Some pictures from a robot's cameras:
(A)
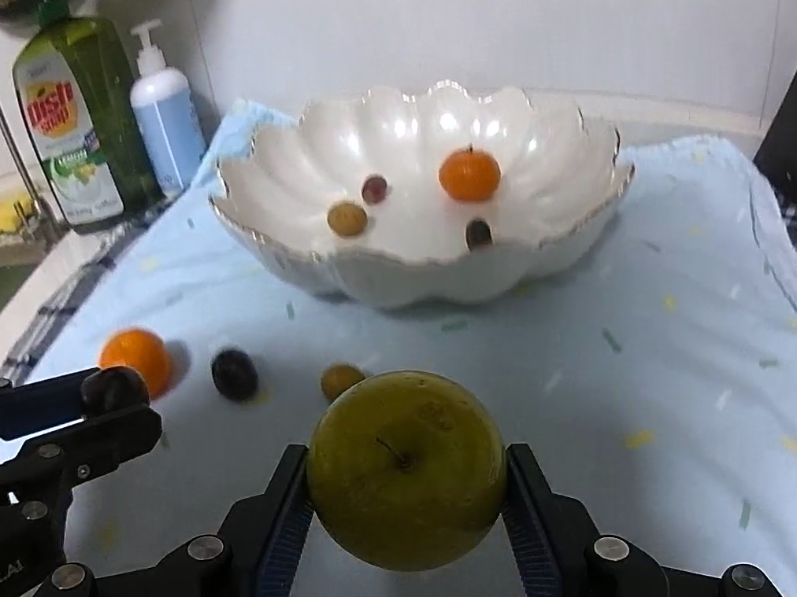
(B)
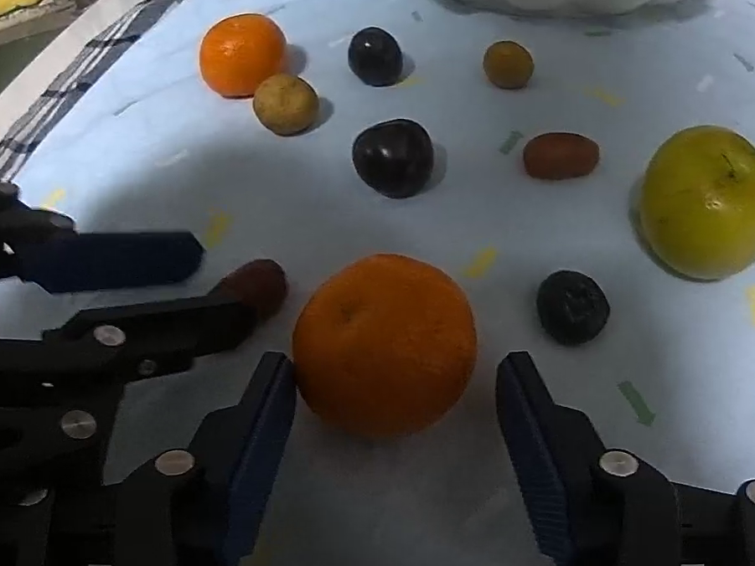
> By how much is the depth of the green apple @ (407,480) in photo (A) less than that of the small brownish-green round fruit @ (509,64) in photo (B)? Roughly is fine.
12 cm
